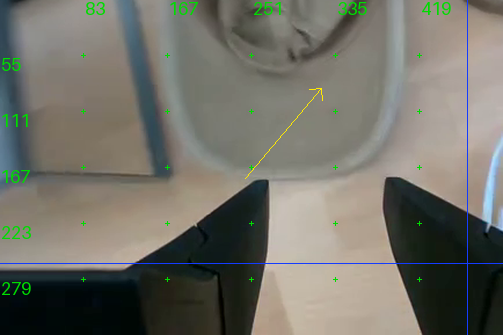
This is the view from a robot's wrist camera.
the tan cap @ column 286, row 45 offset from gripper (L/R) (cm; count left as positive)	1.3
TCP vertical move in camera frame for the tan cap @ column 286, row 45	up
